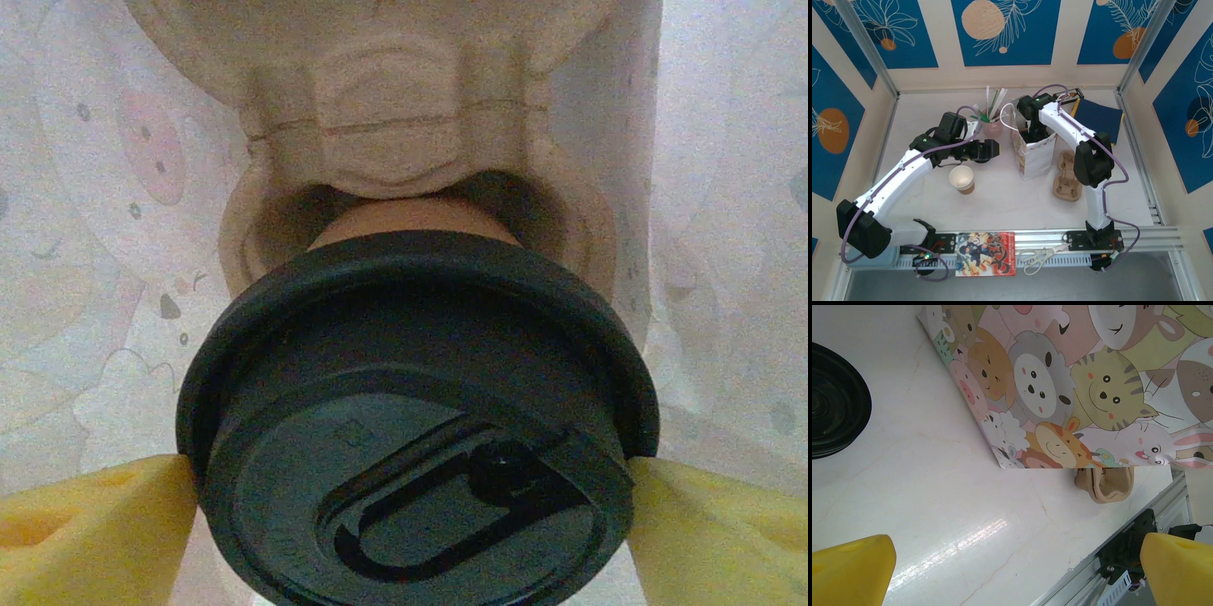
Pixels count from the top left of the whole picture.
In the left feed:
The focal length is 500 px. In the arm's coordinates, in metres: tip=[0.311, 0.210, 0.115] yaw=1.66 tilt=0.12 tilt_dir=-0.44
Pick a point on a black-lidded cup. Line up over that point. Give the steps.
Black-lidded cup: at (416, 431)
Going straight down, the gripper lands at: (409, 480)
Error right in the picture ≈ 0.002 m
Error up in the picture ≈ 0.021 m
Picture right, in the arm's axes = (cos(yaw), sin(yaw)) = (cos(1.66), sin(1.66)) = (-0.089, 0.996)
Picture up, in the arm's axes = (-sin(yaw), cos(yaw)) = (-0.996, -0.089)
Move = error right × picture right + error up × picture up = 0.002 × (-0.089, 0.996) + 0.021 × (-0.996, -0.089) = (-0.021, 0.000) m
Goal = tip + move = (0.311, 0.210) + (-0.021, 0.000) = (0.290, 0.210) m
Distance to move = √((-0.021)² + 0.000²) = 0.021 m
Lined up before moving (within 0.02 m)? 0.021 ≥ 0.02, so no
